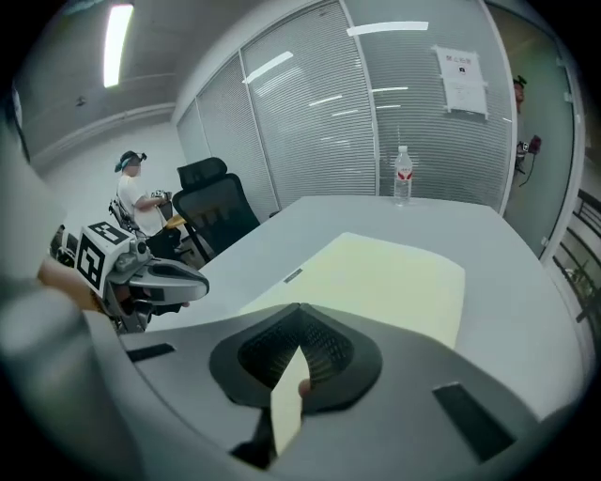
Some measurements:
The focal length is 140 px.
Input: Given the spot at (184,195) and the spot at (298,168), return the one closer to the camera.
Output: the spot at (184,195)
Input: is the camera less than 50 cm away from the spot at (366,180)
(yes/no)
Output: no
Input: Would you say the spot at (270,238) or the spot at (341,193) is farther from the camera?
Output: the spot at (341,193)
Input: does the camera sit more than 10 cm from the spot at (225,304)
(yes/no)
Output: yes
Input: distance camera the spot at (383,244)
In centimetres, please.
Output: about 27.2 cm
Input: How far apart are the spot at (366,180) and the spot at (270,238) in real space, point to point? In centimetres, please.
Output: about 92.9 cm
